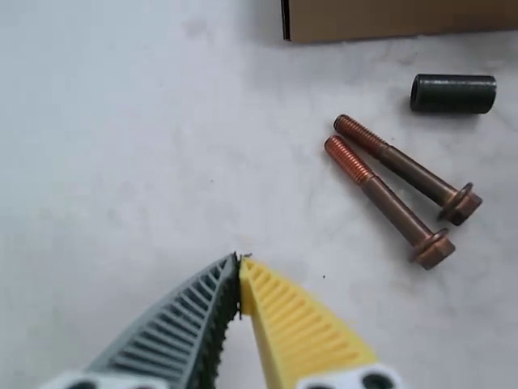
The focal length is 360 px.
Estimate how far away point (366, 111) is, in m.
0.190
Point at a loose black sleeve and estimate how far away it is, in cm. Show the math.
Location: (453, 93)
Edge pixels: (452, 113), (453, 75)
Size in the image = √((453 − 452)² + (113 − 75)²) = 38 px
True size ≈ 1.8 cm
Depth = focal length × true size / size in the image = 360 × 1.8 / 38 = 17.1 cm
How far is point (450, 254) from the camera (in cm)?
16.0
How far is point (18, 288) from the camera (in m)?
0.182
